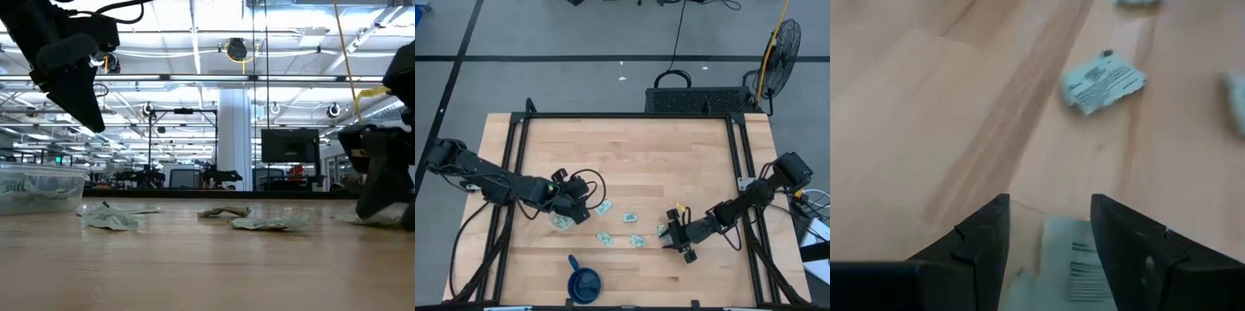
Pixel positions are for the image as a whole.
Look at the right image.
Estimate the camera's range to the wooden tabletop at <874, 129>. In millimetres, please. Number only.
123
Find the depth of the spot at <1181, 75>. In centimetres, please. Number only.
17.5
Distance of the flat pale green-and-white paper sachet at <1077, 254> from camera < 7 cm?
No.
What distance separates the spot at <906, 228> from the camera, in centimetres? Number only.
10.3
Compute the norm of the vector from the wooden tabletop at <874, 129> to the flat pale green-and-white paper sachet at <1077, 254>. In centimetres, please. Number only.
10.3
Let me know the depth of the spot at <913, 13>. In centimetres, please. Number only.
17.0
